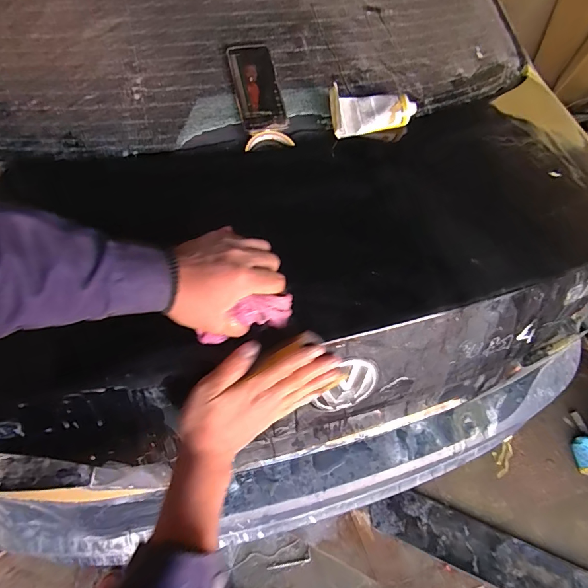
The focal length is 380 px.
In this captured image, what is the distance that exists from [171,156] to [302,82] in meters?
0.261

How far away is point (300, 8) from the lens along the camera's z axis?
0.680m

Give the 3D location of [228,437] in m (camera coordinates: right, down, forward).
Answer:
(-0.072, 0.159, 0.417)

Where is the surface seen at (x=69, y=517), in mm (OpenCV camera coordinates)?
(-397, 395, 663)

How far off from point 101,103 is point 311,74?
13.97 inches

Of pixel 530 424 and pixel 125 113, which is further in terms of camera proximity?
pixel 530 424

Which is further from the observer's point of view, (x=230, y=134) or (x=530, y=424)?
(x=530, y=424)

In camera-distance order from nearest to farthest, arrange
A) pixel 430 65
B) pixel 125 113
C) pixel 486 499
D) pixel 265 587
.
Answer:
pixel 125 113
pixel 430 65
pixel 265 587
pixel 486 499

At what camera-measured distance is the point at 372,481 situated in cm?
74.8

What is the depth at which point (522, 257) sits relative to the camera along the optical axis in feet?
1.796

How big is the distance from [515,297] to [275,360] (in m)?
0.354

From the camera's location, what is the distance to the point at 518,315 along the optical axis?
0.551 m

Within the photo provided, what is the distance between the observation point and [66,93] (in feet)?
2.022

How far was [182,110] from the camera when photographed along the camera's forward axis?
0.617 metres

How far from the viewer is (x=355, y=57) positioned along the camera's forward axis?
2.213ft

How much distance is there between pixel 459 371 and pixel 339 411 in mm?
199

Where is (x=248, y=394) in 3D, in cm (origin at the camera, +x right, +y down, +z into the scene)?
(-5.1, 11.4, 42.3)

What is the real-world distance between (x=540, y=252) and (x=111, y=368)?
0.606 metres

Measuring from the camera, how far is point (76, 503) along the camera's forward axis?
67.1 centimetres

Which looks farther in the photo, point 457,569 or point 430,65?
point 457,569

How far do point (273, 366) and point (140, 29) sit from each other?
0.624 m

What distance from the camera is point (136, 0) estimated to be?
0.658m

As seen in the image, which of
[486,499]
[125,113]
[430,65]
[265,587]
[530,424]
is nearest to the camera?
[125,113]
